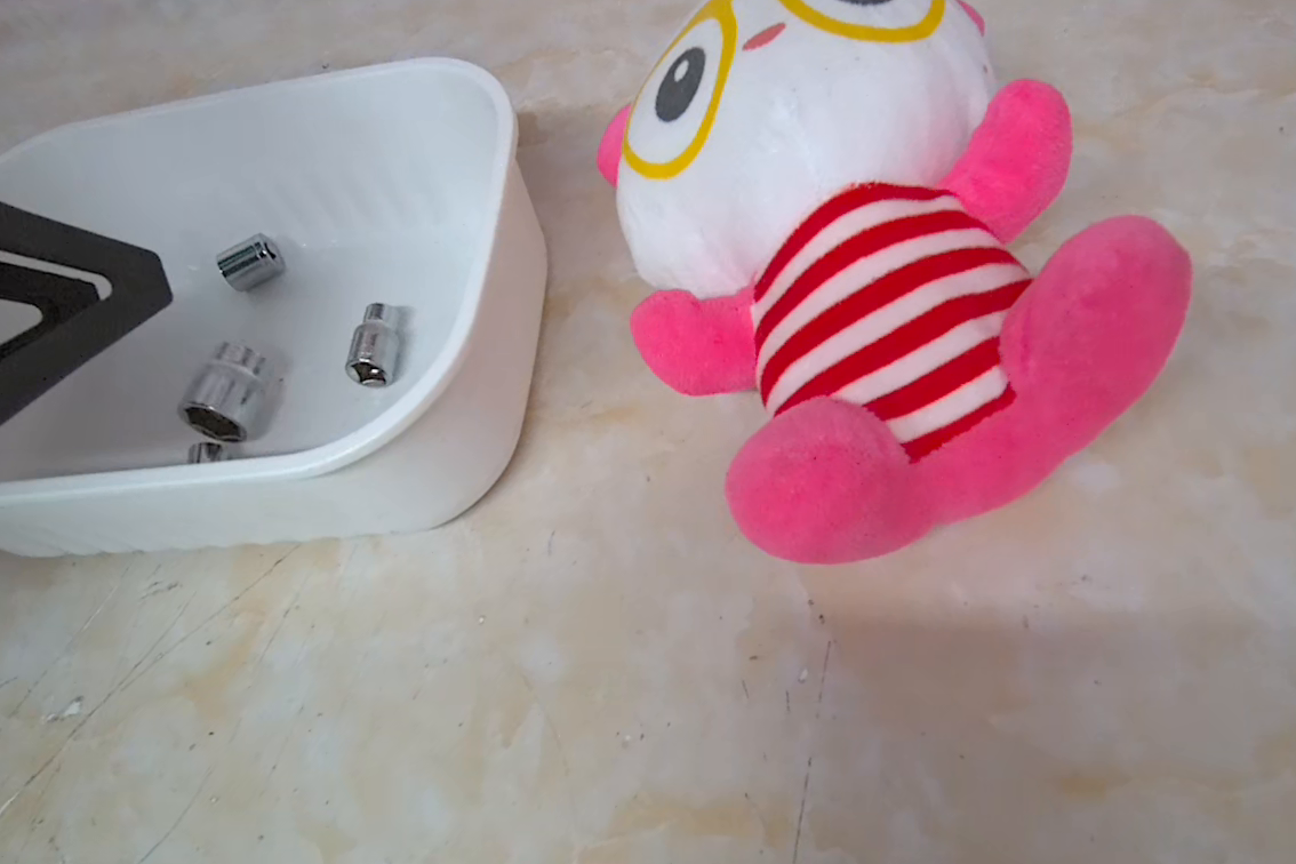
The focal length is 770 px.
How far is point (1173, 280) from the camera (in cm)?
16.4
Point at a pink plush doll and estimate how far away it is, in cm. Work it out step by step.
Pixel: (828, 173)
Opposite edges: (680, 32), (1036, 483)
Apparent size = √((1036 - 680)² + (483 - 32)²) = 575 px
Physical size ≈ 16.5 cm
Distance from the camera = focal length × physical size / apparent size = 770 × 16.5 / 575 = 22.1 cm
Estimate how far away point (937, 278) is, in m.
0.195
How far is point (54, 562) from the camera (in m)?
0.301
